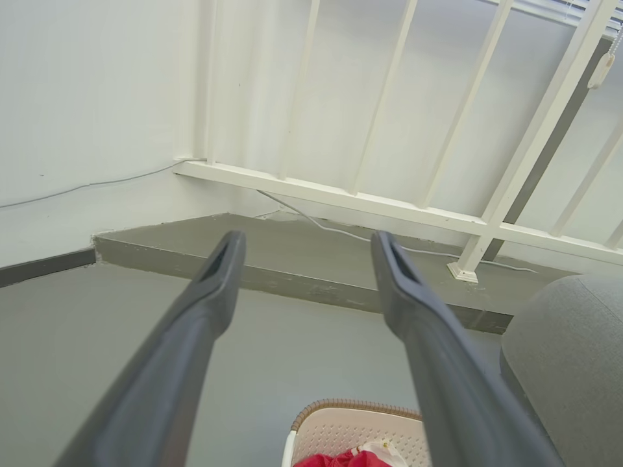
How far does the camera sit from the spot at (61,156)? 23.0 inches
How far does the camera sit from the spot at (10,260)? 24.2 inches
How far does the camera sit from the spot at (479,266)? 40.8 inches
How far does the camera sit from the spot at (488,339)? 33.0 inches
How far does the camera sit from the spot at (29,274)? 25.6 inches
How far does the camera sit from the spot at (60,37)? 19.2 inches
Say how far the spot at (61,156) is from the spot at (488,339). 42.1 inches
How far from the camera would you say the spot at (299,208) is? 40.7 inches
